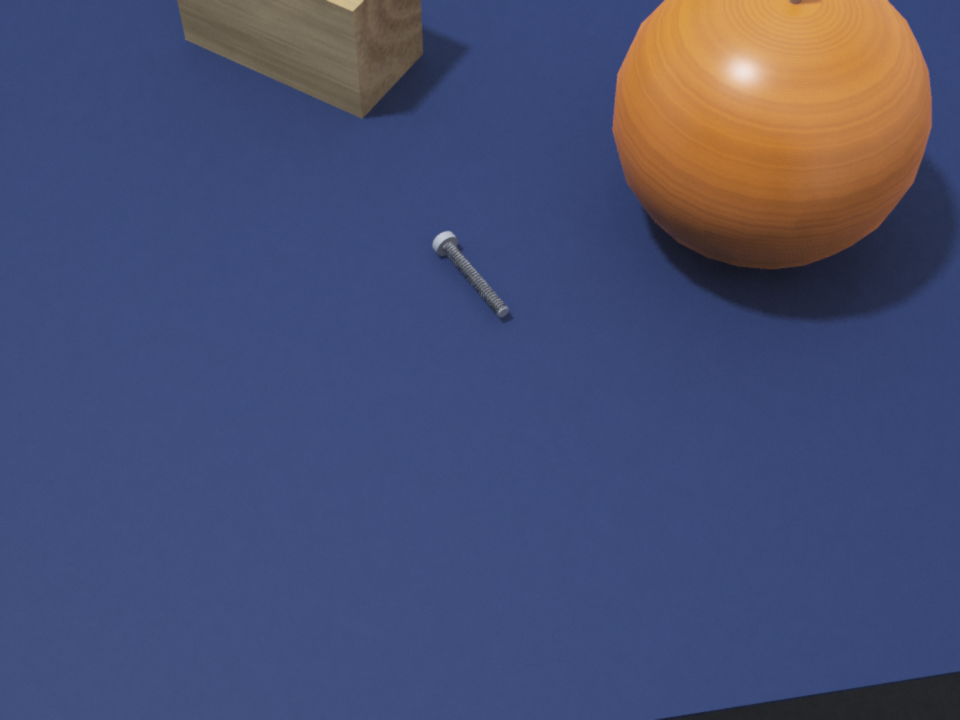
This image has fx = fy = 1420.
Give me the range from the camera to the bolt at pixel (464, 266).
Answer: The camera is 319 millimetres from the bolt at pixel (464, 266).
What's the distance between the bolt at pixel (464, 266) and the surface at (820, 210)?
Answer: Best guess: 80 millimetres.
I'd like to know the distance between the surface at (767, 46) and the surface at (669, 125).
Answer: 25 millimetres or so.
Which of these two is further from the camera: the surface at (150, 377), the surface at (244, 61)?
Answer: Probably the surface at (244, 61).
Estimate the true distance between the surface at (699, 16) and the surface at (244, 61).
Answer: About 128 millimetres, straight-line.
